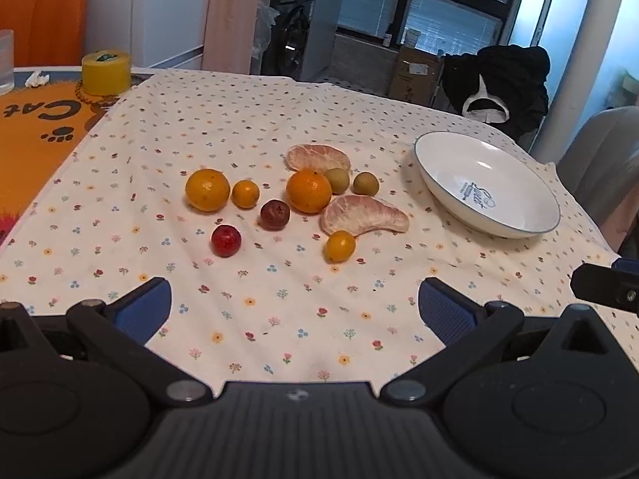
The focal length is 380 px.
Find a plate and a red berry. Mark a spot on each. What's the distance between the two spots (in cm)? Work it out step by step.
Plate: at (547, 225), depth: about 36.4 cm
Red berry: at (226, 240), depth: about 28.9 cm
Offset in the image plane: about 34.6 cm
Depth offset = 36.4 - 28.9 = 7.5 cm
Total distance = sqrt(offset in the image plane^2 + depth offset^2) = sqrt(34.6^2 + 7.5^2) = 35.4 cm
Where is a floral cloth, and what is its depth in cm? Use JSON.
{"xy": [249, 308], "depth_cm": 25.9}
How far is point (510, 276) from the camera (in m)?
0.328
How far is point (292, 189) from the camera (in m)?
0.348
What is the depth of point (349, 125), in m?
0.534
